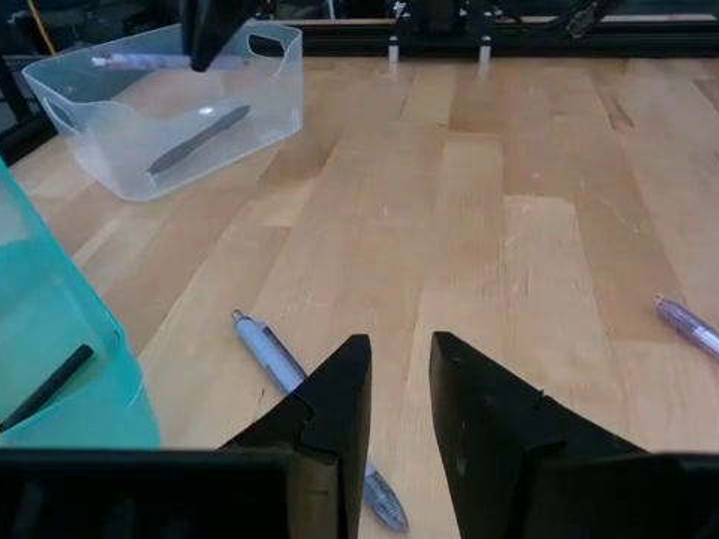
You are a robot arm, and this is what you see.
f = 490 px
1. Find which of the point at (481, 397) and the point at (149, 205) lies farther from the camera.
That would be the point at (149, 205).
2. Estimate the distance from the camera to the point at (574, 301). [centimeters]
Somewhere near 26.3 centimeters.
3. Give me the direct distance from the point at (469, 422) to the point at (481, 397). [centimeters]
It comes to 0.6 centimeters.
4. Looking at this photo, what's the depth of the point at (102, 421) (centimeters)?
Around 16.9 centimeters.
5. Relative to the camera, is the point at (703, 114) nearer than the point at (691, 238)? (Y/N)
N
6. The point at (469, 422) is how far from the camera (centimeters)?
Close to 7.6 centimeters.
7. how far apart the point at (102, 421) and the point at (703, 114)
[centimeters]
Close to 51.1 centimeters.
